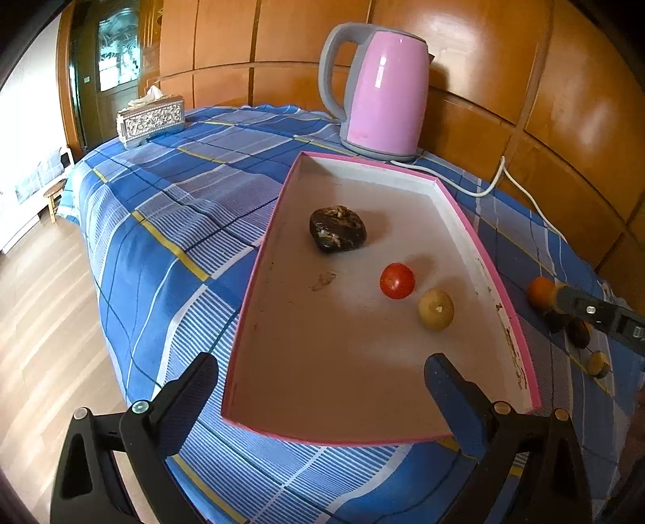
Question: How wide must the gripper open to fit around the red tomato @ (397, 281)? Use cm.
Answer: 2.6 centimetres

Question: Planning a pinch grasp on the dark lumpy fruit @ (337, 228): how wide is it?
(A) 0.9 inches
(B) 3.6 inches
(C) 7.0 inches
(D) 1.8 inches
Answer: (D) 1.8 inches

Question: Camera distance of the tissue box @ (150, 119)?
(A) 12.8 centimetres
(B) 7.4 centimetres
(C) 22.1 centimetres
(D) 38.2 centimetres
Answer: (D) 38.2 centimetres

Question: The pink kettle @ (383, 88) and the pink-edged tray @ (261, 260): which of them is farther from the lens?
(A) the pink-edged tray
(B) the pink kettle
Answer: (B) the pink kettle

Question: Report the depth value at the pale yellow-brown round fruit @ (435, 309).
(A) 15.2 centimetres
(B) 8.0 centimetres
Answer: (A) 15.2 centimetres

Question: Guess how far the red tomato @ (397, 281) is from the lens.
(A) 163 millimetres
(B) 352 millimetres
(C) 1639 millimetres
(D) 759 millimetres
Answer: (A) 163 millimetres

